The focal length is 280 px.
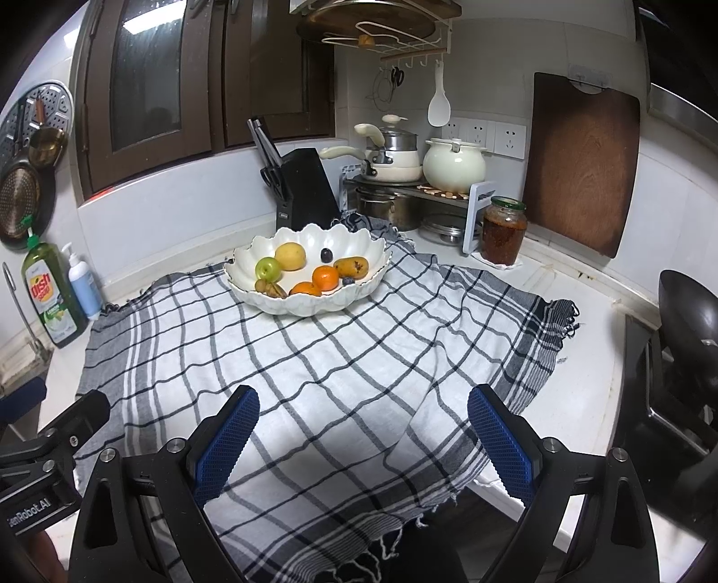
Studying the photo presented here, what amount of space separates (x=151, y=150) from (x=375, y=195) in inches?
23.46

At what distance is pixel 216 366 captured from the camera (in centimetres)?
33.2

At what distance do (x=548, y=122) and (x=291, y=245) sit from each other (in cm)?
63.8

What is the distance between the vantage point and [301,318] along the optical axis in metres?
0.420

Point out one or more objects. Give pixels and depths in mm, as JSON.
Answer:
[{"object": "white scalloped bowl", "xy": [310, 296], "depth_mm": 347}, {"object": "checked cloth", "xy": [314, 381], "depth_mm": 317}, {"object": "dark plum", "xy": [326, 254], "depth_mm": 545}]

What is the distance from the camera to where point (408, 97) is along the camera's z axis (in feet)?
2.012

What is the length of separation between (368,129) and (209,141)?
384mm

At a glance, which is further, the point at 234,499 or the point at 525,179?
the point at 525,179

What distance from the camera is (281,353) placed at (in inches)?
14.06

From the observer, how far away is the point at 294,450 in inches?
9.56

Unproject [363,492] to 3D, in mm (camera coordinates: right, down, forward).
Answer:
(0, 167, 211)

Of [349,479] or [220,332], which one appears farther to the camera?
[220,332]

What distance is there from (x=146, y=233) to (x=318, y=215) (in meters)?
0.444

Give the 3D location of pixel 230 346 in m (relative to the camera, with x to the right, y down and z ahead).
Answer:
(-0.191, 0.055, 0.365)

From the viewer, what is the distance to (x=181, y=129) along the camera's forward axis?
447 millimetres

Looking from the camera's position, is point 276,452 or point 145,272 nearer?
point 276,452

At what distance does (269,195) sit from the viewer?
0.678 metres

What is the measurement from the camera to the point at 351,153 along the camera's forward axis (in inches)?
23.28
